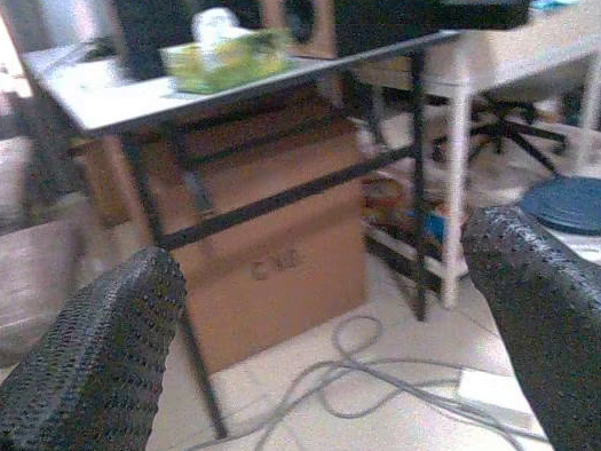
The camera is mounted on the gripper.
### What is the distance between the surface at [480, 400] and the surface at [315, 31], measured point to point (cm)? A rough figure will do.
77 centimeters.

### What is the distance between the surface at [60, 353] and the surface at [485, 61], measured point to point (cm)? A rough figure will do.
106 centimeters.

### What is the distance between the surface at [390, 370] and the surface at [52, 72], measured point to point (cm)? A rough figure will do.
108 centimeters.

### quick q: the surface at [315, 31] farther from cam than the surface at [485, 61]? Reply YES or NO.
NO.

